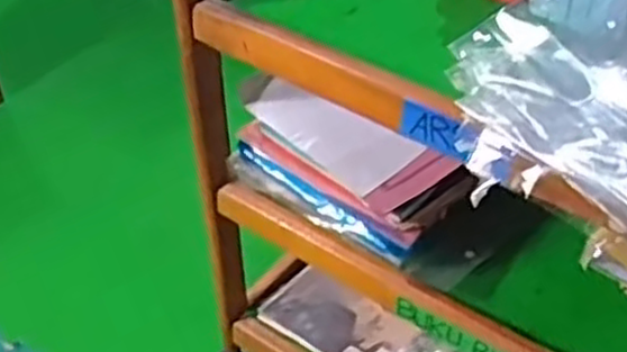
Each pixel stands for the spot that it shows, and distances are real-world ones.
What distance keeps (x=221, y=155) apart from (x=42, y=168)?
0.77 metres

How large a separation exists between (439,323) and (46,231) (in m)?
0.92

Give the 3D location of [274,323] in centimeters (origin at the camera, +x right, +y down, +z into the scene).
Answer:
(-5.4, 21.2, 123.9)

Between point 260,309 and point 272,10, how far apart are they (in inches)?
20.38

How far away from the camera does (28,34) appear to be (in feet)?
6.07

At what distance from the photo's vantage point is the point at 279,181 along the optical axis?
1.02 meters

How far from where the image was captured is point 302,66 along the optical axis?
82.1 centimetres

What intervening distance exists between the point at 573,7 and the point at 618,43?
6.8 centimetres

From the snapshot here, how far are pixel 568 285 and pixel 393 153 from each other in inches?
9.36

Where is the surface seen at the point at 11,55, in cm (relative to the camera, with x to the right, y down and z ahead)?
(-65.0, -26.2, 184.1)

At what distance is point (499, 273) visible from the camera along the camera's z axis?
0.95 metres

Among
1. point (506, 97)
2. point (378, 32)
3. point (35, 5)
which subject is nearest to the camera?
point (506, 97)

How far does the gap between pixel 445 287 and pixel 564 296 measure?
0.448ft

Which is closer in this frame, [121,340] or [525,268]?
[525,268]

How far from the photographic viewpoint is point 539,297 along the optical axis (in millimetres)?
934

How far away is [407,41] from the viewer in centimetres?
84.4

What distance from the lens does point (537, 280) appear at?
3.042ft

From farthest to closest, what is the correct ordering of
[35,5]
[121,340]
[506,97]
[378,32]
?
1. [35,5]
2. [121,340]
3. [378,32]
4. [506,97]

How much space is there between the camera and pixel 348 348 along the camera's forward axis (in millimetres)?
1198

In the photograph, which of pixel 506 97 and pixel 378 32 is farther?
pixel 378 32

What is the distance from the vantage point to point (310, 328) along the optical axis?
1.23 metres

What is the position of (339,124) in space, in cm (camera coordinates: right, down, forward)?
(3.1, -6.0, 95.9)

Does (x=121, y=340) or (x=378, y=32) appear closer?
(x=378, y=32)
